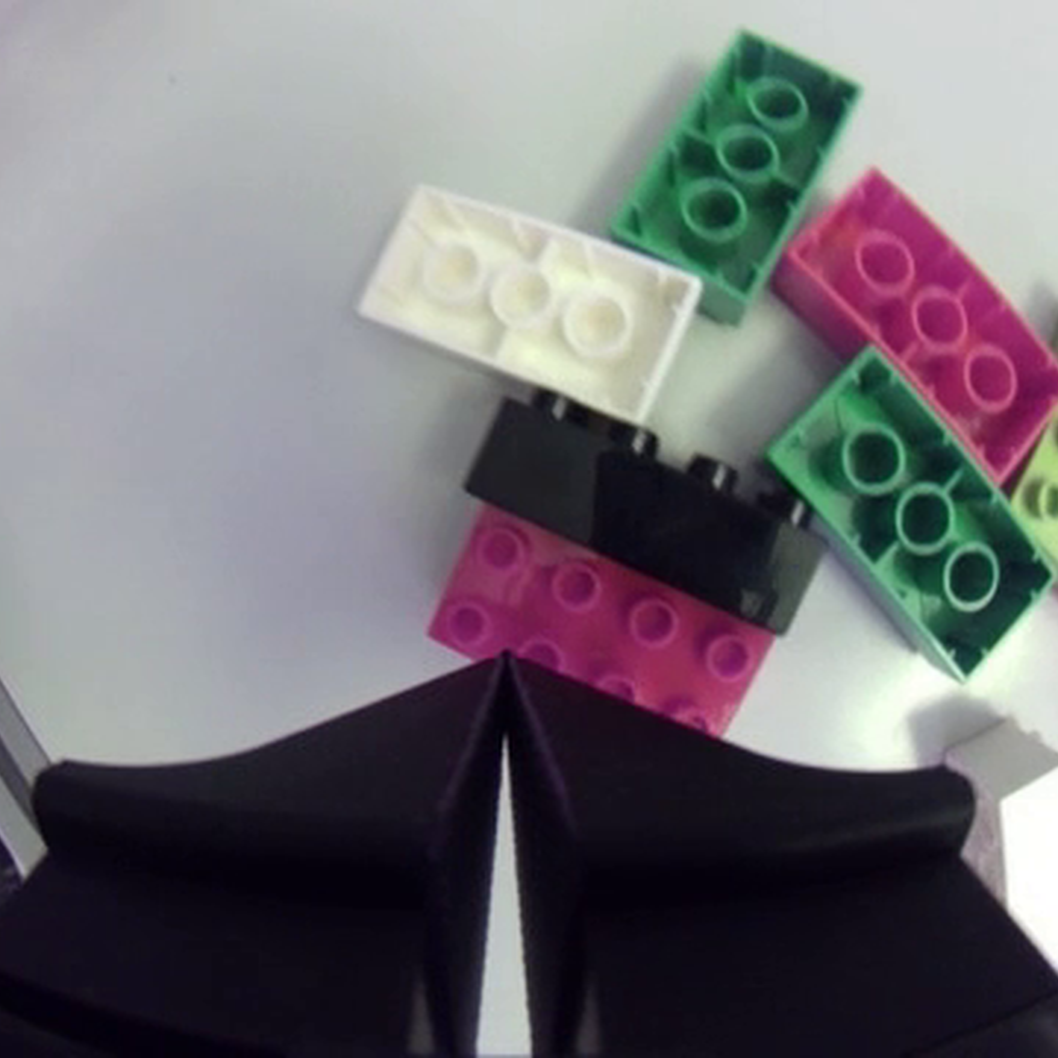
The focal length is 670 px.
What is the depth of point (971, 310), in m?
0.111
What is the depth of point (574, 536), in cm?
11.6
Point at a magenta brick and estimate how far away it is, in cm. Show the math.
Location: (551, 603)
Endpoints: (453, 568), (739, 700)
Apparent size = √((739 − 453)² + (700 − 568)²) = 315 px
True size ≈ 6.1 cm
Depth = focal length × true size / apparent size = 670 × 6.1 / 315 = 13.0 cm
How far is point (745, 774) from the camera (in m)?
0.059
